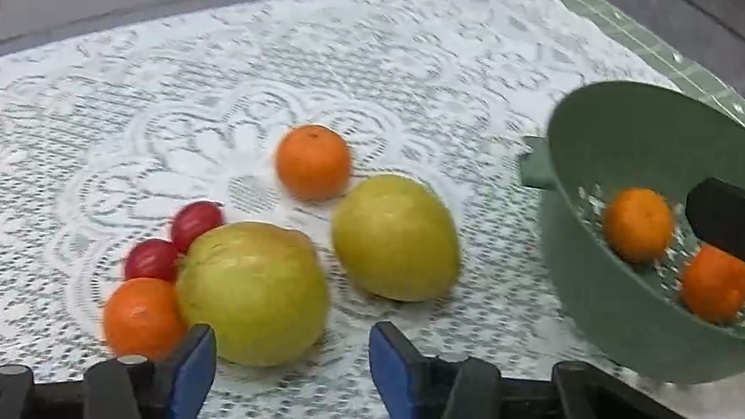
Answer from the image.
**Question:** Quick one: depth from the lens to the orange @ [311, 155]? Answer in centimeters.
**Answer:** 31.8 centimeters

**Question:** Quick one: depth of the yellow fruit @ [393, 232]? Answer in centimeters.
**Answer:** 25.2 centimeters

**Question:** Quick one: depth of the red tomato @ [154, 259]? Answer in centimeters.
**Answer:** 27.6 centimeters

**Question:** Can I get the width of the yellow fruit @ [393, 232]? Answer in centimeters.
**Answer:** 6.1 centimeters

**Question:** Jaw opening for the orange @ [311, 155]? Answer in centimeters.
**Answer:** 4.4 centimeters

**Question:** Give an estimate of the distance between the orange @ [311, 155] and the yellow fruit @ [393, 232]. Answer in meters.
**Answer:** 0.086 meters

